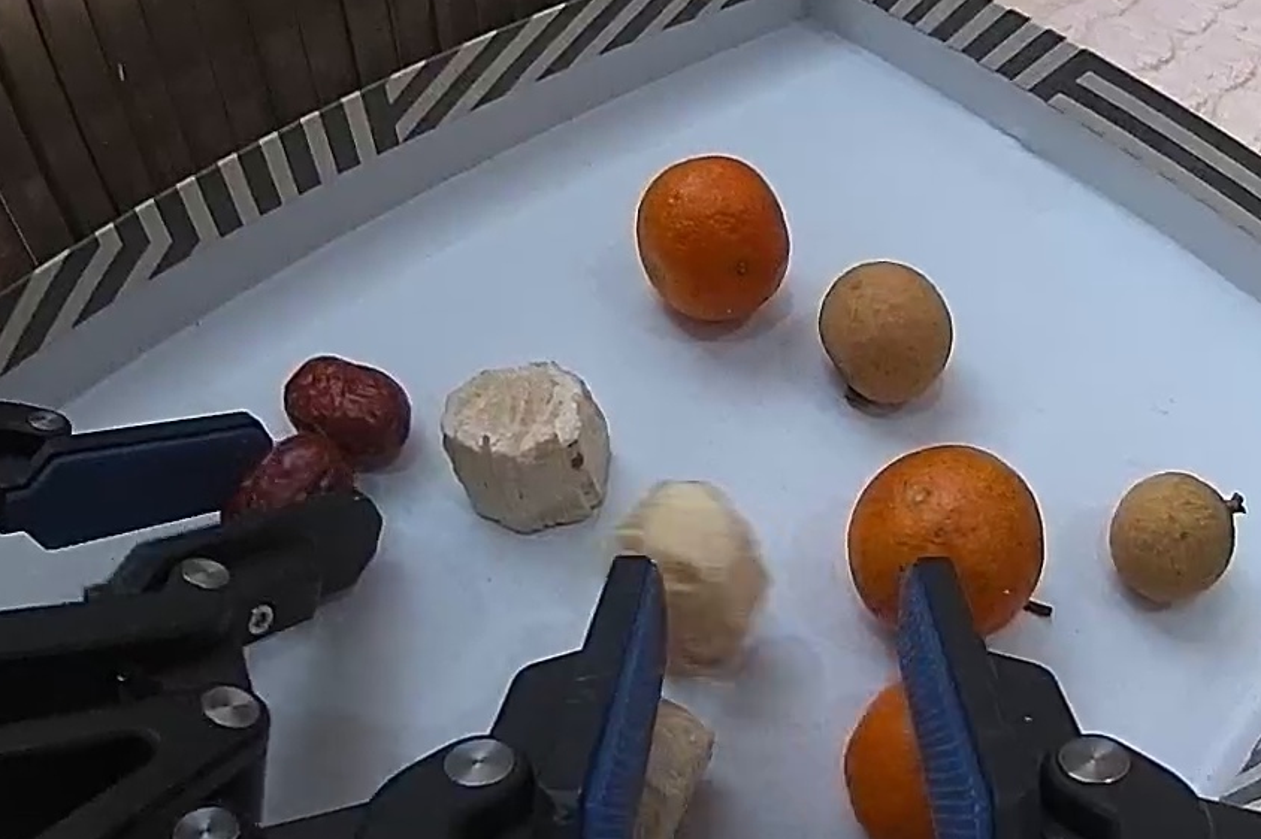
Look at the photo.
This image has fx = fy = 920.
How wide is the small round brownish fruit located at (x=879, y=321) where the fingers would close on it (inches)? Roughly 1.0 in
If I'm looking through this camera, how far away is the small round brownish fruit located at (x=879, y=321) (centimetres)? Roughly 17.1 cm
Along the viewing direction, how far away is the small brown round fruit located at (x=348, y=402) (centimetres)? Roughly 15.9 cm
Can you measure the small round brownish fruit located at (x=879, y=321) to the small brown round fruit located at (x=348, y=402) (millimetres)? Roughly 100 mm
